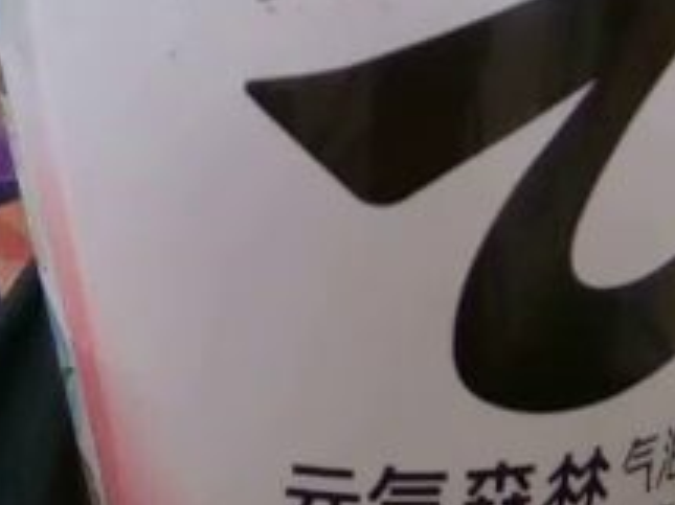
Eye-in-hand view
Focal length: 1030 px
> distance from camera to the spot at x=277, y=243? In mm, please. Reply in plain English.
The spot at x=277, y=243 is at a depth of 68 mm.
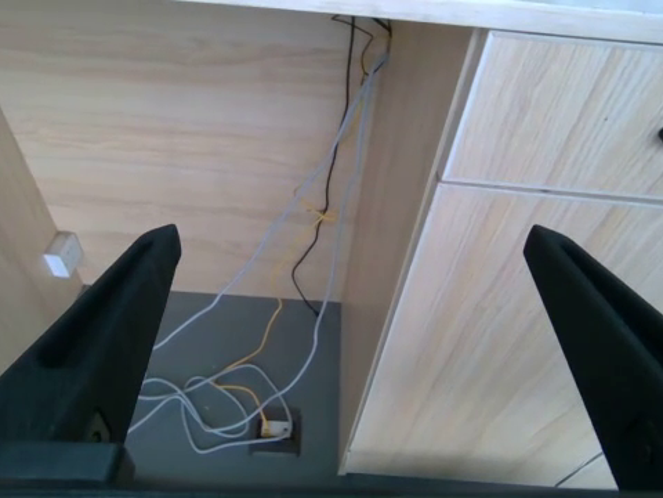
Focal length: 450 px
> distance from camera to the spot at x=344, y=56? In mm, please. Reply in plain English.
The spot at x=344, y=56 is at a depth of 821 mm.
